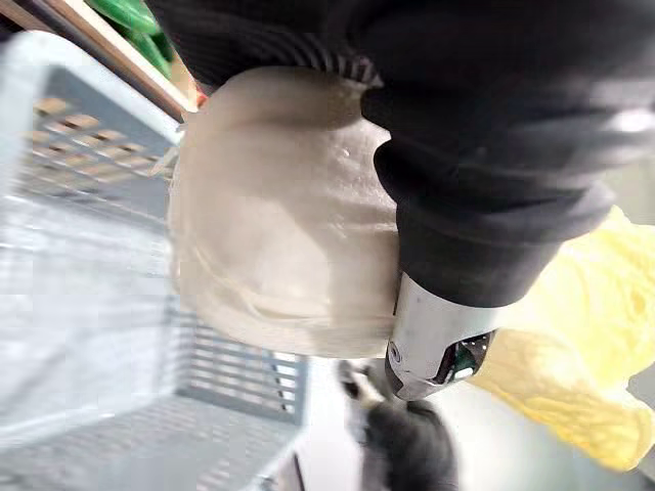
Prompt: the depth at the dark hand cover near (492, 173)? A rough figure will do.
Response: 5 centimeters

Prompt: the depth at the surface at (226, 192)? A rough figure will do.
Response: 9 centimeters

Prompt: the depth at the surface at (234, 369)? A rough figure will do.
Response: 43 centimeters

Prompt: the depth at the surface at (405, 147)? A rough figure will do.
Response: 6 centimeters

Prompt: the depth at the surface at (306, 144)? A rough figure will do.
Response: 8 centimeters

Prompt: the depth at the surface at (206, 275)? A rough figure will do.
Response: 9 centimeters

